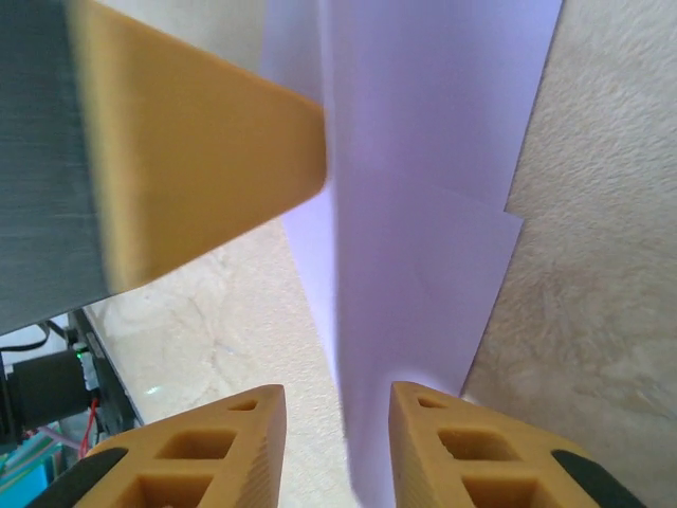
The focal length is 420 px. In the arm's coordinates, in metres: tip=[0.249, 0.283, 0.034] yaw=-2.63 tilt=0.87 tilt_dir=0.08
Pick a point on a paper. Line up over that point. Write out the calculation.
Paper: at (423, 212)
Spot straight below the gripper: (407, 370)
Gap right in the image ≈ 0.005 m
Gap up in the image ≈ 0.042 m
Image right, in the arm's axes = (cos(yaw), sin(yaw)) = (cos(-2.63), sin(-2.63)) = (-0.872, -0.490)
Image up, in the arm's axes = (-sin(yaw), cos(yaw)) = (0.490, -0.872)
Move = gap right × image right + gap up × image up = 0.005 × (-0.872, -0.490) + 0.042 × (0.490, -0.872) = (0.016, -0.039) m
New position = tip + move = (0.249, 0.283) + (0.016, -0.039) = (0.265, 0.244) m
Length of the move = √(0.016² + (-0.039)²) = 0.042 m
Lined up to begin with (within 0.02 m)? 0.042 ≥ 0.02, so no
